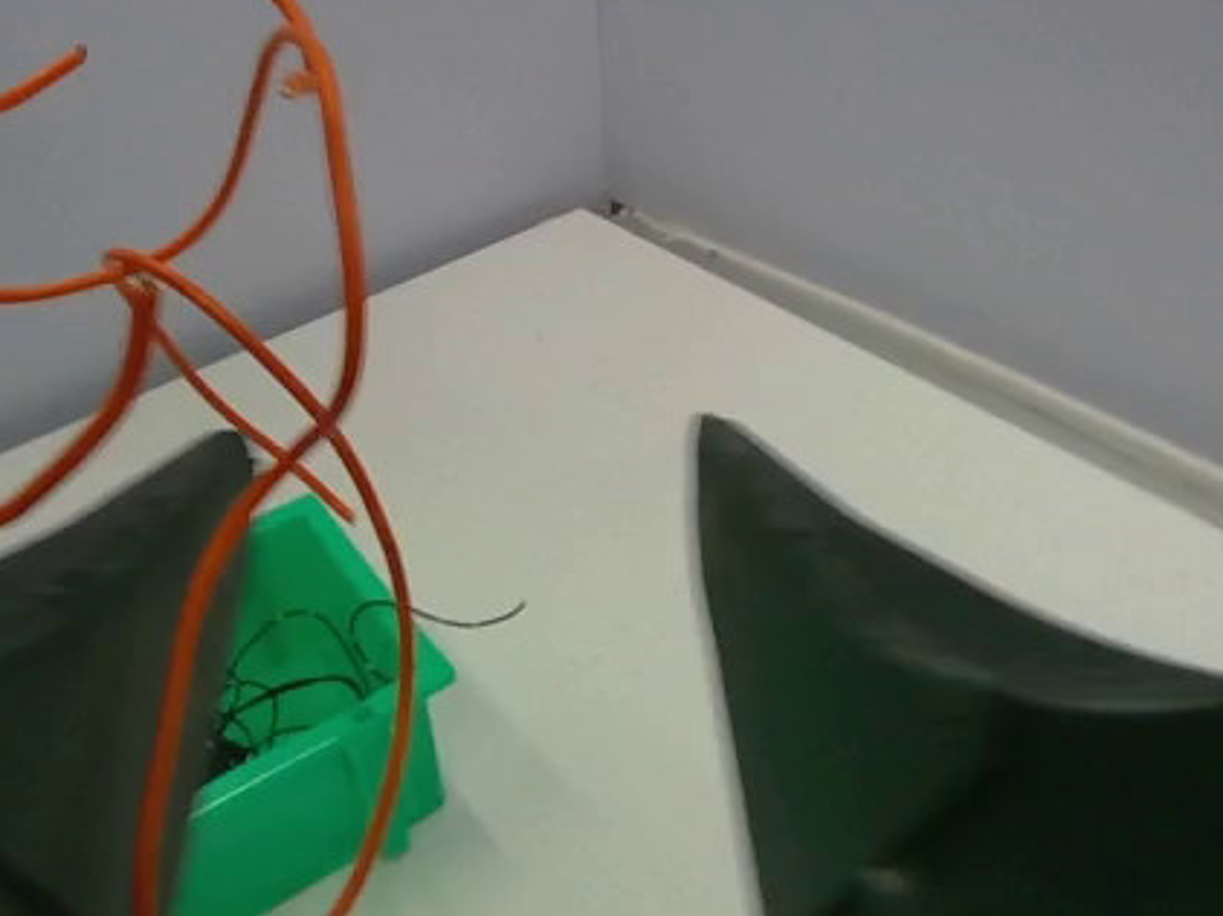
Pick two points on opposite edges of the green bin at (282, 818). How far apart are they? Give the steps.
Actual size ≈ 13.7 cm
Edge pixels: (260, 914), (343, 532)
Size in the image = √((343 - 260)² + (914 - 532)²) = 391 px
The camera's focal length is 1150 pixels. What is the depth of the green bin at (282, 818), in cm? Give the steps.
Depth = focal length × actual size / size in the image = 1150 × 13.7 / 391 = 40.3 cm
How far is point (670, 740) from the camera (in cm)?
45.0
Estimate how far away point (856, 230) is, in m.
0.708
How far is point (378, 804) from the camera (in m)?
0.399
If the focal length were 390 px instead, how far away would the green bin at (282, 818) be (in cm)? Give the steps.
Depth = focal length × actual size / size in the image = 390 × 13.7 / 391 = 13.7 cm
